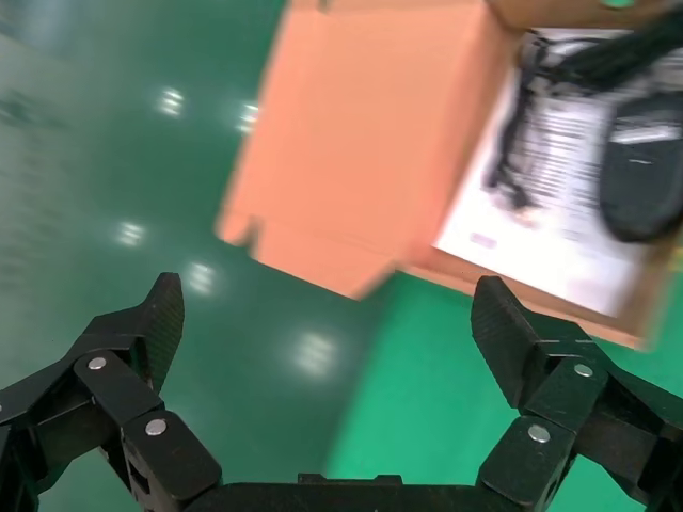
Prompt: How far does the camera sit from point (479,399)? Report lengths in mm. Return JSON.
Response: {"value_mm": 368}

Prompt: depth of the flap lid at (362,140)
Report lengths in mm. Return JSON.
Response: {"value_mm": 414}

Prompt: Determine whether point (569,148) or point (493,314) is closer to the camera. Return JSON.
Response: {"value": "point (493,314)"}

